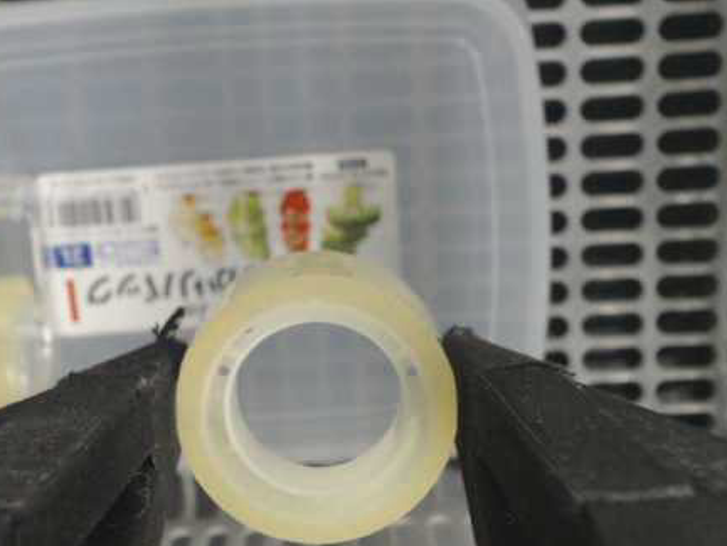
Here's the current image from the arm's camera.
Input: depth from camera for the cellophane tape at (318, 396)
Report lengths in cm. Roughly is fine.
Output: Looks like 36 cm.
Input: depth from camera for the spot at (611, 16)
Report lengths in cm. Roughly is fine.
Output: Looks like 41 cm.
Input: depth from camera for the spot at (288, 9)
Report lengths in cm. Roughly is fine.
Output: Looks like 33 cm.
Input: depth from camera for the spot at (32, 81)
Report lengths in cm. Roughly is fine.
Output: Looks like 33 cm.
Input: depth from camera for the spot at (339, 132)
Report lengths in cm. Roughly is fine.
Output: Looks like 34 cm.
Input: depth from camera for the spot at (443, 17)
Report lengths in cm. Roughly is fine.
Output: Looks like 33 cm.
